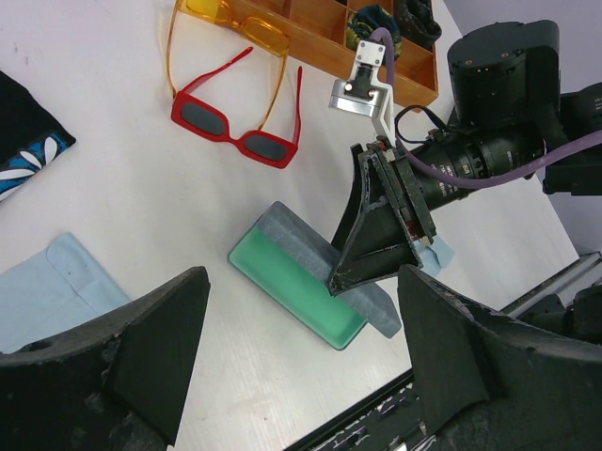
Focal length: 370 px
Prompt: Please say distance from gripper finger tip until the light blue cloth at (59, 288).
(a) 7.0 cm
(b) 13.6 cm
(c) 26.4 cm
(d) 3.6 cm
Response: c

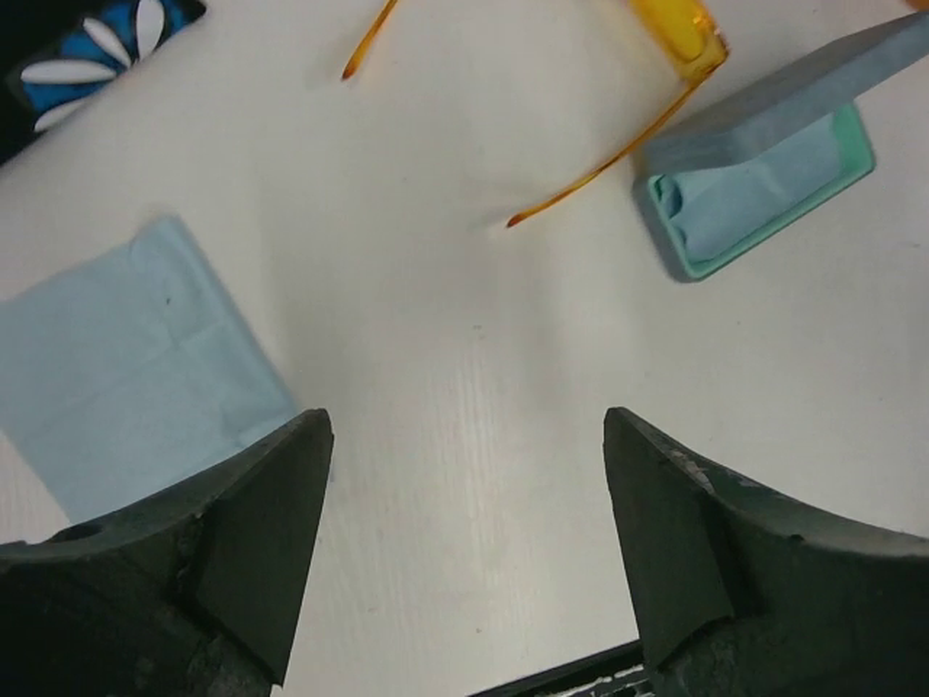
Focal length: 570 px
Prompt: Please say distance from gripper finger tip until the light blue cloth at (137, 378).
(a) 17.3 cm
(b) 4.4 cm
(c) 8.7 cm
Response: a

